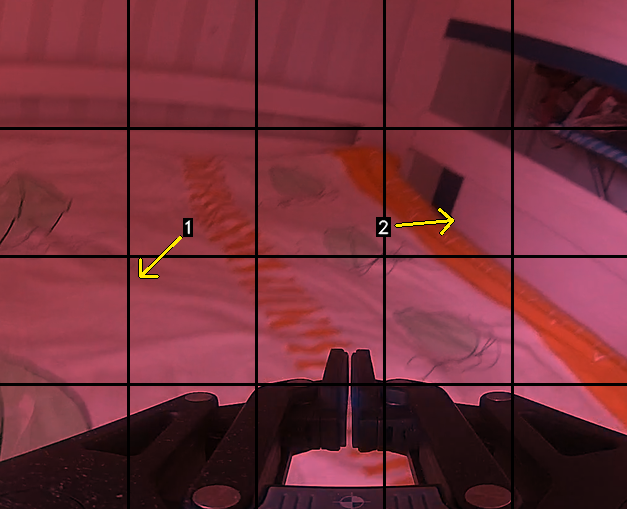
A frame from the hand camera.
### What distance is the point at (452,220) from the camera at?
Approx. 1081 mm.

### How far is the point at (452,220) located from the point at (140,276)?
Approx. 743 mm.

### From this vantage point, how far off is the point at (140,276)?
Approx. 642 mm.

